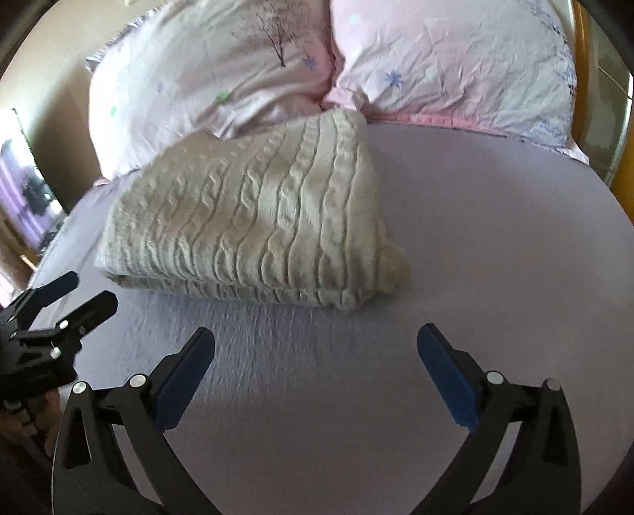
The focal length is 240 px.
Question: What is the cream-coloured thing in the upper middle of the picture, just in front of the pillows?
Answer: A folded cable-knit blanket

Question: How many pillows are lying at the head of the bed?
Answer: Two pillows

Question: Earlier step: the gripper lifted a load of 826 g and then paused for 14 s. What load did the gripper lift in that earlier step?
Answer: 826 g

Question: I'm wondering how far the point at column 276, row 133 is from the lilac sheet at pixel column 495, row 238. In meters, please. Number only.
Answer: 0.193

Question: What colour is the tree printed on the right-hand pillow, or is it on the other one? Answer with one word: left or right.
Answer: Left

